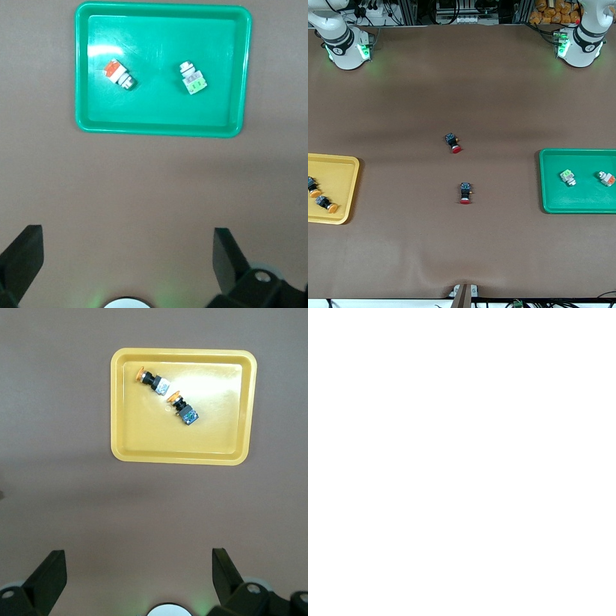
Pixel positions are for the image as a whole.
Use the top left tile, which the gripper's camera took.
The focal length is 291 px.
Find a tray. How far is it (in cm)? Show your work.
Location: (159, 121)
Opposite edges: (75, 66), (247, 72)
Apparent size = √((247 − 75)² + (72 − 66)²) = 172 px
Physical size ≈ 33.6 cm
Distance = focal length × physical size / apparent size = 291 × 33.6 / 172 = 56.8 cm
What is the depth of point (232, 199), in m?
0.64
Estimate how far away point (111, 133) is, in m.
0.60
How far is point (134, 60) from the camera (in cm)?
58.7
